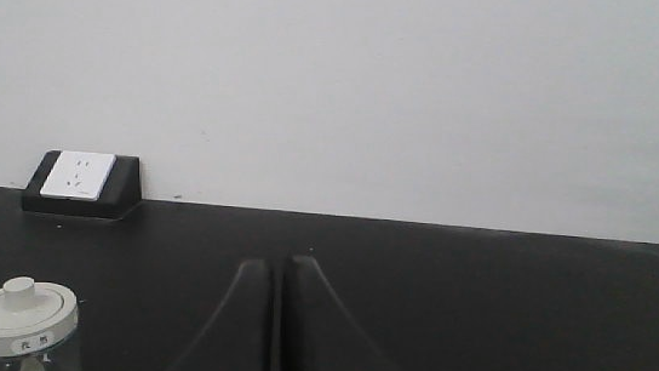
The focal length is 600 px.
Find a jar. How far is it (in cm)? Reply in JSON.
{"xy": [23, 324], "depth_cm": 44.3}
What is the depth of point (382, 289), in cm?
68.0
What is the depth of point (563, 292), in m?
0.688
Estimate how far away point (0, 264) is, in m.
0.710
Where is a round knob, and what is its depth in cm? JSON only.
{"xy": [19, 287], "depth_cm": 46.0}
